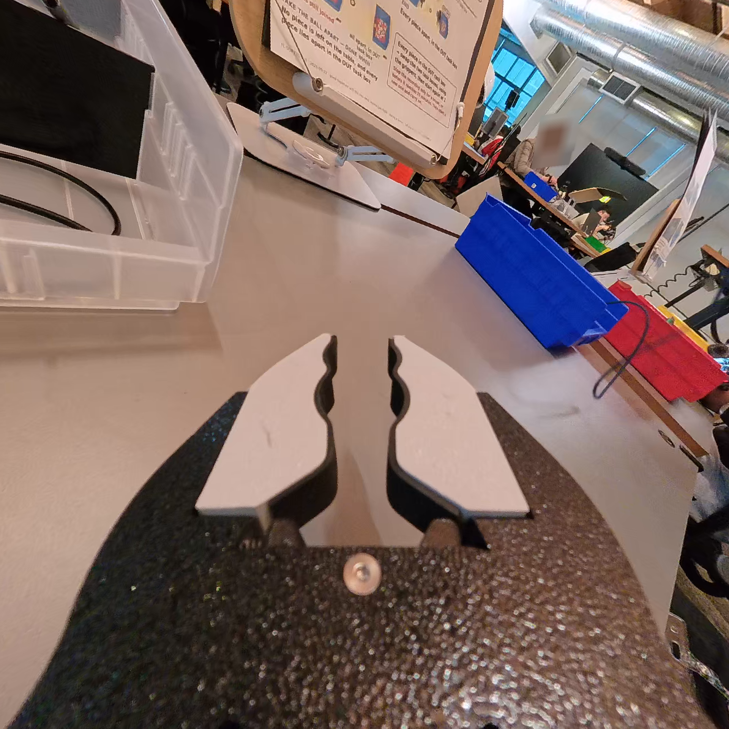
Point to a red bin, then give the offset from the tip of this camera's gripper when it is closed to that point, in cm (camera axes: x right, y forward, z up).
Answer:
[666,363], offset (65.5, 51.9, -0.8)

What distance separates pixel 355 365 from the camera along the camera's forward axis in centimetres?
24.0

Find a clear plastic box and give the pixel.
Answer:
[152, 262]

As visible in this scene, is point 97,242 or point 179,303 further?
point 179,303

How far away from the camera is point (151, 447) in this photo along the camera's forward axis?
0.447 ft

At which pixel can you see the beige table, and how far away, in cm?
[315, 276], 28.7 cm

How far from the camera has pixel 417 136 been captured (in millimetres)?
399

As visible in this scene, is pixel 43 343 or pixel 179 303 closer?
pixel 43 343

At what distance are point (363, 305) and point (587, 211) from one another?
16.756ft

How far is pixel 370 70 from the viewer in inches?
12.98

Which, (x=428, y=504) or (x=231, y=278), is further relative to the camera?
(x=231, y=278)

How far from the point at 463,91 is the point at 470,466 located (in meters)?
0.55

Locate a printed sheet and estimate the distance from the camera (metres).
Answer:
(366,67), 0.325 metres

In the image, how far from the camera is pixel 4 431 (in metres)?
0.12

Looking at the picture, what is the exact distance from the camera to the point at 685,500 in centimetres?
41.2

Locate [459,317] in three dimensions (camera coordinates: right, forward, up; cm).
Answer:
(12.5, 40.4, 6.2)

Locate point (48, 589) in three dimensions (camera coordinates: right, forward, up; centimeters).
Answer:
(-10.1, 9.8, -7.2)

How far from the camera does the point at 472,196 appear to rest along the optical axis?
3220 mm

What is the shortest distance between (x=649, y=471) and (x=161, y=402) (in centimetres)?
56.0

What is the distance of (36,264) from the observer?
116 millimetres

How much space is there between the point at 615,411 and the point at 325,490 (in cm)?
58.8

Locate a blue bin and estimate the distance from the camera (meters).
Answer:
(532, 272), 0.499 meters
